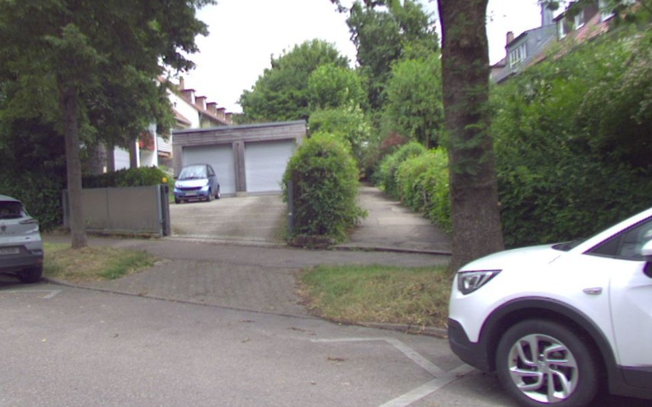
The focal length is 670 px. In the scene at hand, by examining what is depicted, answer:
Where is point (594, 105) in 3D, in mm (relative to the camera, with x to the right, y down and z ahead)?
(4072, -1480, 11117)

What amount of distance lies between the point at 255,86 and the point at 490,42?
36308 millimetres

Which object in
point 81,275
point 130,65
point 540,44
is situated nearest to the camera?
point 81,275

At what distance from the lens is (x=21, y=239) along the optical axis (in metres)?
10.5

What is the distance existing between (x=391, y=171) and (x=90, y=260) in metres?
18.5

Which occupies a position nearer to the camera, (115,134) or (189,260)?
(189,260)

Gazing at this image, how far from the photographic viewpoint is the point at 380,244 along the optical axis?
13.9 m

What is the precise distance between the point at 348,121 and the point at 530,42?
1924 centimetres

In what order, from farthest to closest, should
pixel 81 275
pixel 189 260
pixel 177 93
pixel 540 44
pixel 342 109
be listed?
1. pixel 540 44
2. pixel 342 109
3. pixel 177 93
4. pixel 189 260
5. pixel 81 275

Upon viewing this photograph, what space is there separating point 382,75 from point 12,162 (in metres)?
42.5

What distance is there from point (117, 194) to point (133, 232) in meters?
1.20

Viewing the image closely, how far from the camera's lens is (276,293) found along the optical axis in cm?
971

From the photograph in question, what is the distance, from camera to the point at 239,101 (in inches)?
1689

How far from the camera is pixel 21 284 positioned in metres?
11.2

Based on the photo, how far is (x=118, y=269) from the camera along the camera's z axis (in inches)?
468

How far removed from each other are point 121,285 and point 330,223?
4869 millimetres

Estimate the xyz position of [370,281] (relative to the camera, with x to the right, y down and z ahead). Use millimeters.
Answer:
(562, 1006, 9114)

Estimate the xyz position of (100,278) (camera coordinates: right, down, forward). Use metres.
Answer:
(-3.91, 1.28, 11.28)

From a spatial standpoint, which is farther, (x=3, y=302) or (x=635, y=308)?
(x=3, y=302)

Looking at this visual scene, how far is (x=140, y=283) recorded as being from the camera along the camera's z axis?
1113 centimetres

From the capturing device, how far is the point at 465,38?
25.7 feet

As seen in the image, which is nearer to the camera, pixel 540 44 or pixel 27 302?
pixel 27 302

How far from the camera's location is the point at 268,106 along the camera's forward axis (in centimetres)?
3755
